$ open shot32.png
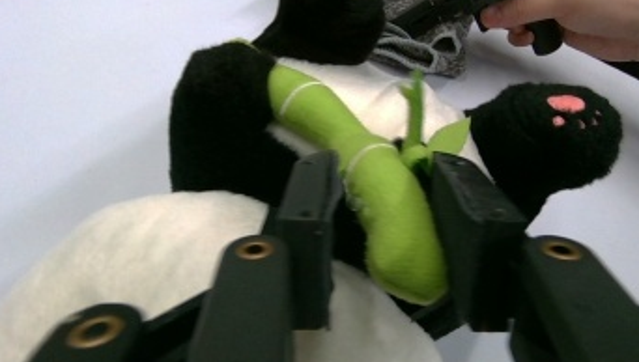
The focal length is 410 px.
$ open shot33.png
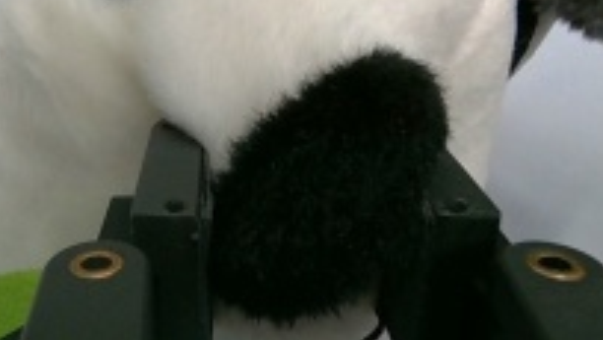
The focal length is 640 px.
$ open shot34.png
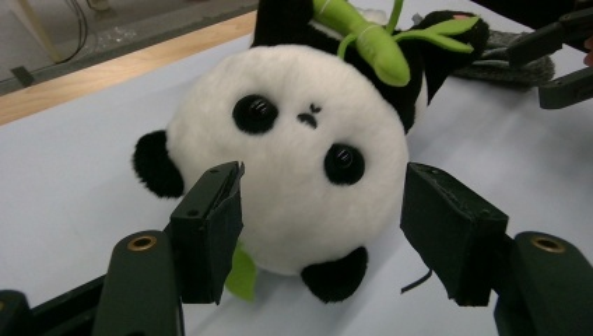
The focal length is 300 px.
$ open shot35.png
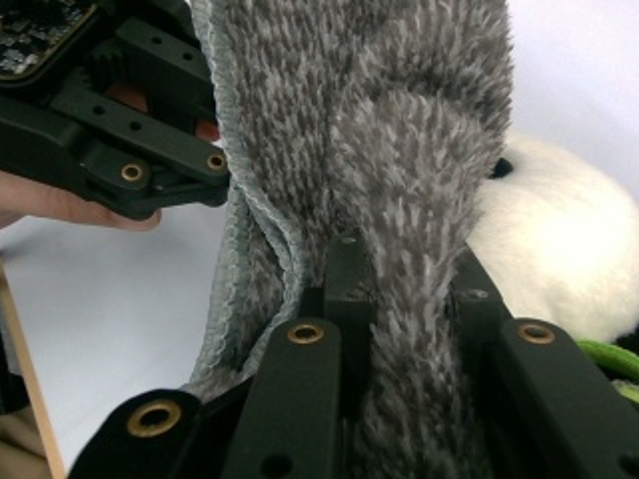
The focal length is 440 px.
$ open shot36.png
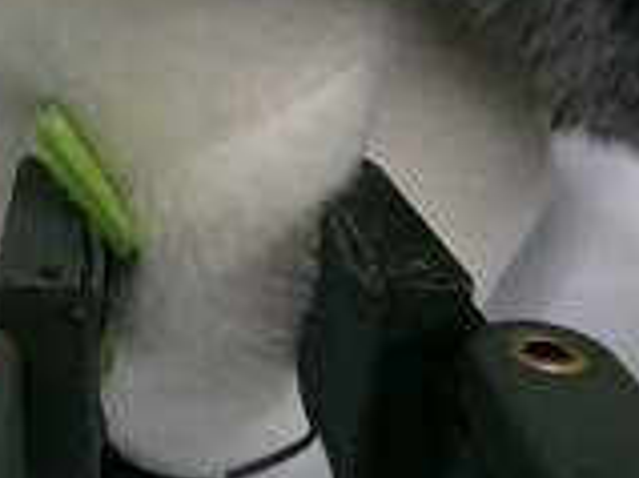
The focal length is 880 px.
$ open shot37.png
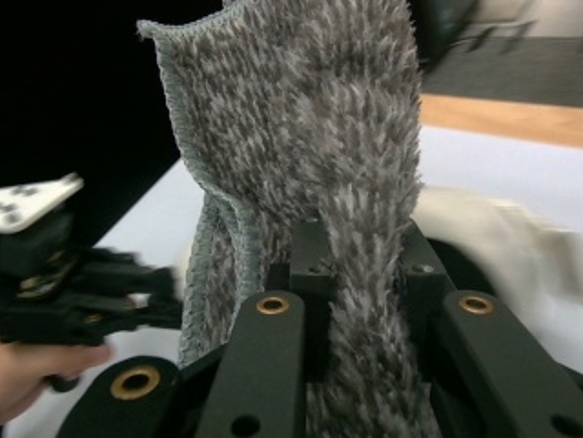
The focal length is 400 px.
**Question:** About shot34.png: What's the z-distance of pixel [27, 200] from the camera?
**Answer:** around 20.9 cm

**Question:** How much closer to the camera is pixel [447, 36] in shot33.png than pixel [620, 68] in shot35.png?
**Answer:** 11.4 cm

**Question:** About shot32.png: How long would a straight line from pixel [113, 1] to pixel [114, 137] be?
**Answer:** around 14.0 cm

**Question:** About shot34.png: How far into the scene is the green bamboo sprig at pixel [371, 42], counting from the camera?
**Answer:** around 16.3 cm

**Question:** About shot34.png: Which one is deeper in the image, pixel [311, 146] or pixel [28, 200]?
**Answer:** pixel [28, 200]

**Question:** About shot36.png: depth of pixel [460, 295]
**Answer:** around 8.1 cm

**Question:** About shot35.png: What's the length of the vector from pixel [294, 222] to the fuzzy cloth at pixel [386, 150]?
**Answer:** around 3.4 cm

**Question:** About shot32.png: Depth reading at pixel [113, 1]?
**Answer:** around 31.8 cm

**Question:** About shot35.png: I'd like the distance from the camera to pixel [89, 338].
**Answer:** around 26.4 cm

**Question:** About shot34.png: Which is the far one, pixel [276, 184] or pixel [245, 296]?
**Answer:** pixel [245, 296]

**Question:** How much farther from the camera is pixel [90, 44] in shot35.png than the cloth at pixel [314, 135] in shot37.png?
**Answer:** 3.7 cm

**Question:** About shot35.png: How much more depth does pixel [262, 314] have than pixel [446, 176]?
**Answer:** around 2.5 cm

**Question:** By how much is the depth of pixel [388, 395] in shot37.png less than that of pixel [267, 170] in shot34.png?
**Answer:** 6.3 cm

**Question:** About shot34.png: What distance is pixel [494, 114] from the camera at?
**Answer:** around 32.5 cm

